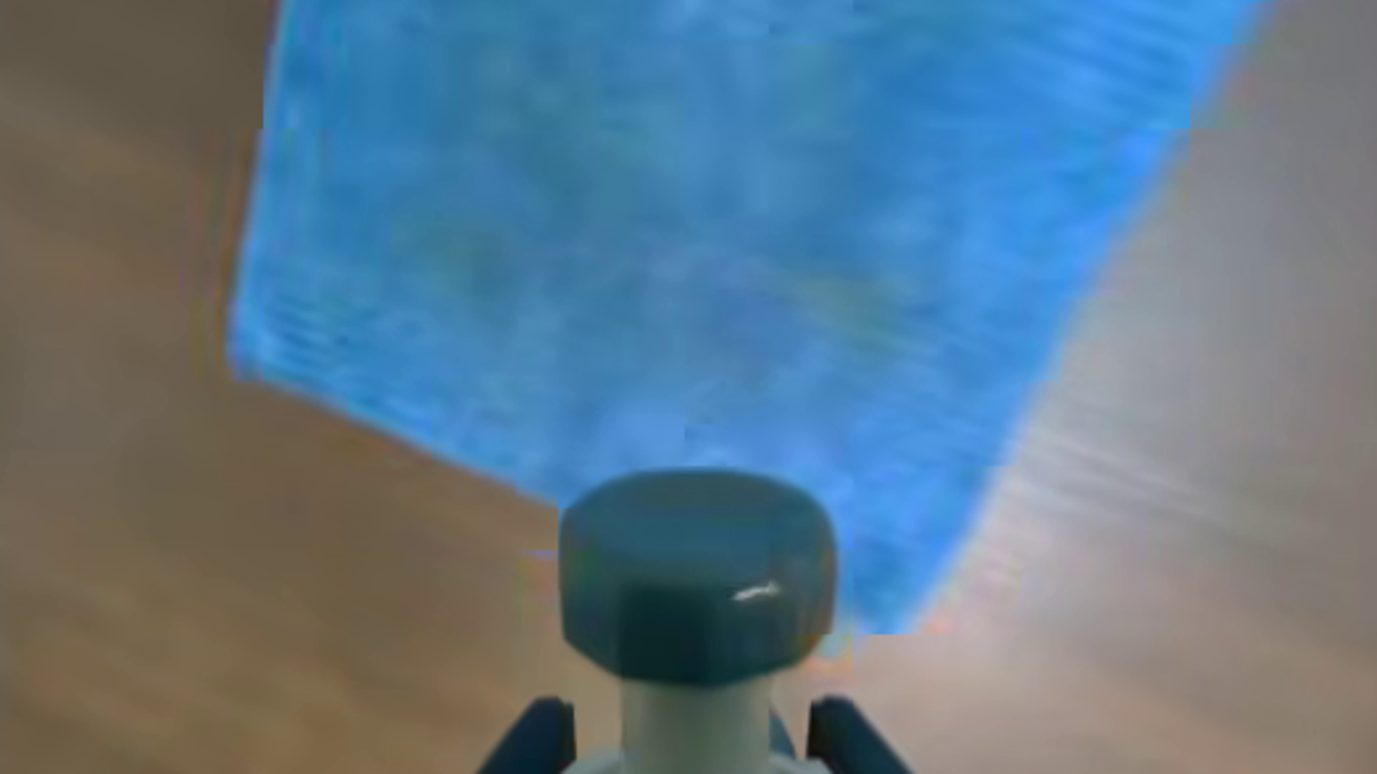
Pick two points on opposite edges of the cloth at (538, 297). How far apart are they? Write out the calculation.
True size: about 31.5 cm
Endpoints: (235, 297), (1078, 297)
Size in pixels = 1078 - 235 = 843 px
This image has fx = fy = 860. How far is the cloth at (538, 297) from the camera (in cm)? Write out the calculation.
Depth = focal length * true size / size in pixels = 860 * 31.5 / 843 = 32.1 cm
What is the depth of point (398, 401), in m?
0.339
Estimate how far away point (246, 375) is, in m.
0.345
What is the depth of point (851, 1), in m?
0.278
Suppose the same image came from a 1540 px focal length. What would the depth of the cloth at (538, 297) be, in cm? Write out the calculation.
Depth = focal length * true size / size in pixels = 1540 * 31.5 / 843 = 57.5 cm
